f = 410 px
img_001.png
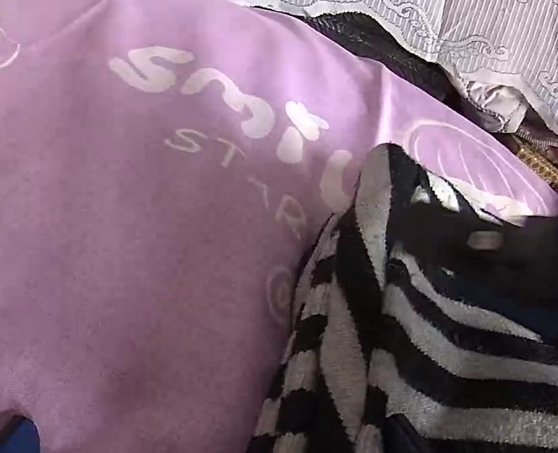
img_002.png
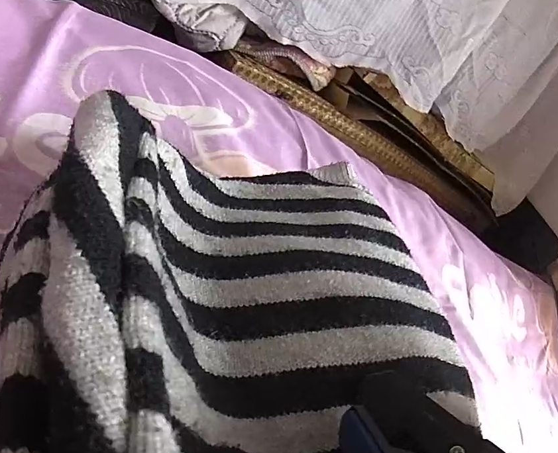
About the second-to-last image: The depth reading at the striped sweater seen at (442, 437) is eleven centimetres.
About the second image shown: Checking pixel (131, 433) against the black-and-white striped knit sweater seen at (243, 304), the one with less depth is pixel (131, 433).
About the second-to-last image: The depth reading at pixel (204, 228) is sixteen centimetres.
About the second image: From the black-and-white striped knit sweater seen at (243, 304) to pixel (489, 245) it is ninety-four centimetres.
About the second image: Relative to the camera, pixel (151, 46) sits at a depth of thirty-five centimetres.
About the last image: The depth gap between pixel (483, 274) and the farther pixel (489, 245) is forty-three centimetres.
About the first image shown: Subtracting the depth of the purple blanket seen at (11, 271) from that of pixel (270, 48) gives twenty-two centimetres.
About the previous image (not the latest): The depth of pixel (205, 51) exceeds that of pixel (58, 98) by nine centimetres.
